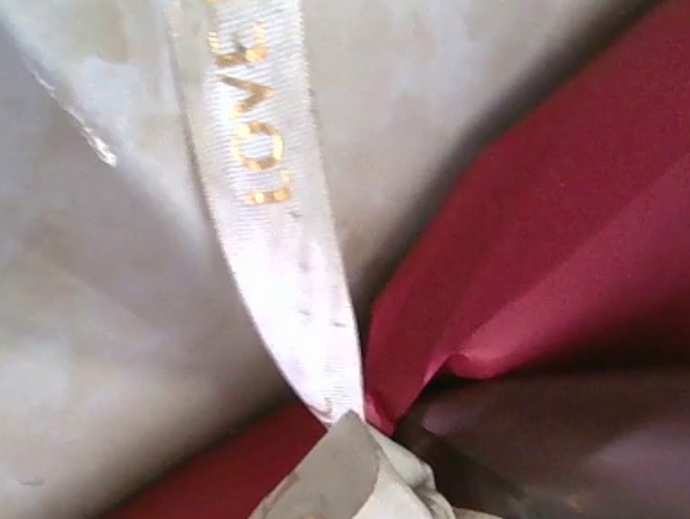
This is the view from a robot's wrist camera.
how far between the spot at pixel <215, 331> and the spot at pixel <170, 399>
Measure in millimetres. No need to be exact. 23 millimeters.
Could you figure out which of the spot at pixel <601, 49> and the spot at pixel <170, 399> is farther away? The spot at pixel <601, 49>.
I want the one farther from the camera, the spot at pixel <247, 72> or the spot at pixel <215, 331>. The spot at pixel <215, 331>.
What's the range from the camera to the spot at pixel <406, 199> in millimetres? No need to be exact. 197 millimeters.
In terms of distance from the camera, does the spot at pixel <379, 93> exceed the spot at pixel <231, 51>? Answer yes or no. Yes.
